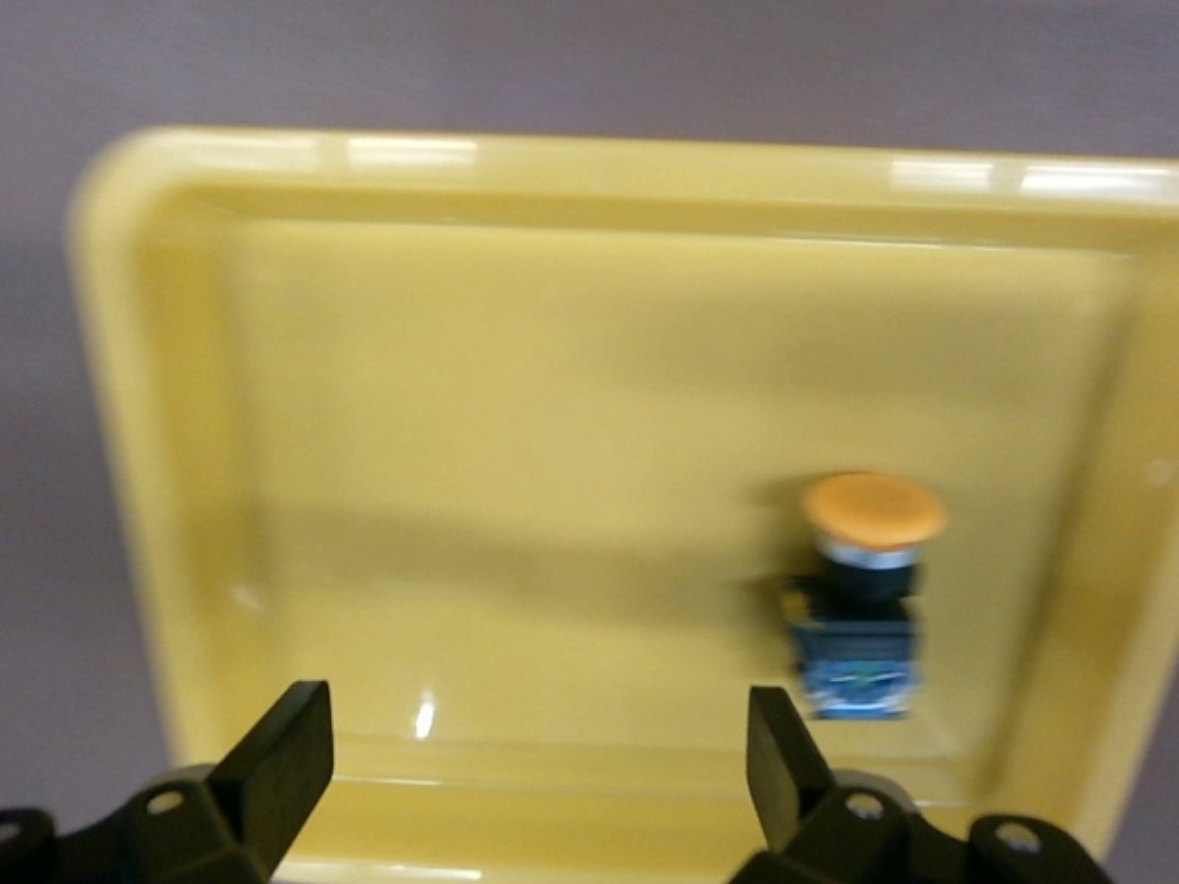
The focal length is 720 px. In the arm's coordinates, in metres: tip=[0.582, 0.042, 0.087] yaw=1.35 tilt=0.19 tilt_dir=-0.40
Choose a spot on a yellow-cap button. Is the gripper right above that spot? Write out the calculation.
Yellow-cap button: pixel (861, 590)
Where the gripper would land: (568, 539)
Gap right in the picture ~ 0.092 m
Gap up in the picture ~ -0.004 m
Picture right, in the arm's axes = (cos(yaw), sin(yaw)) = (cos(1.35), sin(1.35)) = (0.219, 0.976)
Picture up, in the arm's axes = (-sin(yaw), cos(yaw)) = (-0.976, 0.219)
Move = gap right * picture right + gap up * picture up = 0.092 * (0.219, 0.976) + (-0.004) * (-0.976, 0.219) = (0.024, 0.089) m
Target = tip + move = (0.582, 0.042) + (0.024, 0.089) = (0.606, 0.131) m
Length of the move = sqrt(0.024**2 + 0.089**2) = 0.092 m
Lined up (within 0.02 m)? 0.092 >= 0.02, so no
